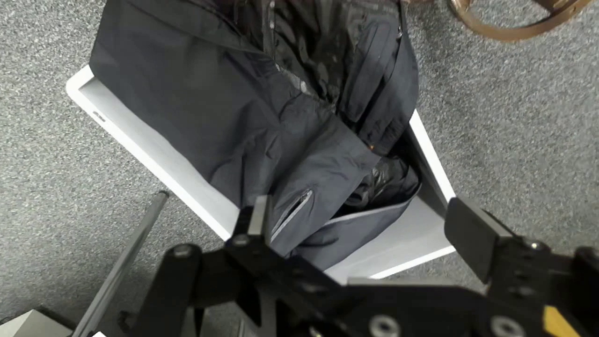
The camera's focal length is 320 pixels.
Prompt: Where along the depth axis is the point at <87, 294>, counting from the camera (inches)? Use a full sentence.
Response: The point at <87, 294> sits 73 inches from the camera.

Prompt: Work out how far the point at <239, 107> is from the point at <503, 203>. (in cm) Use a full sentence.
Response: Between the point at <239, 107> and the point at <503, 203>, the distance is 149 centimetres.

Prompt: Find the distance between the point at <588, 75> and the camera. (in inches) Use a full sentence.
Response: The point at <588, 75> is at a depth of 46 inches.

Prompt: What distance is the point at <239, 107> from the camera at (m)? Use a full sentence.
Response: From the lens, the point at <239, 107> is about 0.47 metres away.

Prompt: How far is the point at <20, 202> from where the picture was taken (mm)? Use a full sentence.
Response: The point at <20, 202> appears at a camera distance of 1487 millimetres.

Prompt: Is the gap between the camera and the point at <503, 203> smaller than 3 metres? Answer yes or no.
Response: Yes.

